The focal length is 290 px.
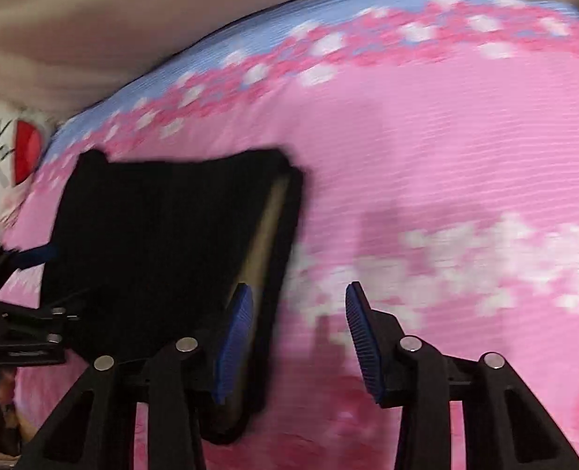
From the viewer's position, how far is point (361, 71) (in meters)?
0.236

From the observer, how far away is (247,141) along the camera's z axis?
255 millimetres

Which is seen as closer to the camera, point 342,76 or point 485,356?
point 485,356

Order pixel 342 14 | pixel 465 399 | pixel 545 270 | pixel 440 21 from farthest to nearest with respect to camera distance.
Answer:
pixel 342 14
pixel 440 21
pixel 545 270
pixel 465 399

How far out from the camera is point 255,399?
0.164 m

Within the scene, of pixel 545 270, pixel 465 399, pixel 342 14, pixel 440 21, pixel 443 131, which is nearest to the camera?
pixel 465 399

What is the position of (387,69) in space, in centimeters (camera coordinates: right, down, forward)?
(9.1, -15.2, 22.7)

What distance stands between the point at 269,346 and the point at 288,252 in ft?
0.205

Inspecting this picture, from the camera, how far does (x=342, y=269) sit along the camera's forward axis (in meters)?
0.178

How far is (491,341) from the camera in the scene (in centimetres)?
12.6

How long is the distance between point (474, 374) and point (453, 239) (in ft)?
0.353

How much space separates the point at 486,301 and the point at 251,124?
242mm

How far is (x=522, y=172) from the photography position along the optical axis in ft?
0.495

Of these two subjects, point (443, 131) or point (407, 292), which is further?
point (443, 131)

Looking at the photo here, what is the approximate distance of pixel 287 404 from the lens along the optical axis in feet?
0.516

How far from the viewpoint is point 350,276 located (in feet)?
0.571

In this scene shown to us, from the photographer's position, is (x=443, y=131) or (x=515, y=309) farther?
(x=443, y=131)

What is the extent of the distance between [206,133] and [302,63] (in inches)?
5.00

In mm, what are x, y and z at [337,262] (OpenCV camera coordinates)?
(30, 17, 181)

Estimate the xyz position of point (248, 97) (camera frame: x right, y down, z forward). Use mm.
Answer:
(-44, -144, 281)

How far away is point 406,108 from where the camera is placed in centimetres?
20.6

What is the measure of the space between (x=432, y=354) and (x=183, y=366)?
0.236 ft

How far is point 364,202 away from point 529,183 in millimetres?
122
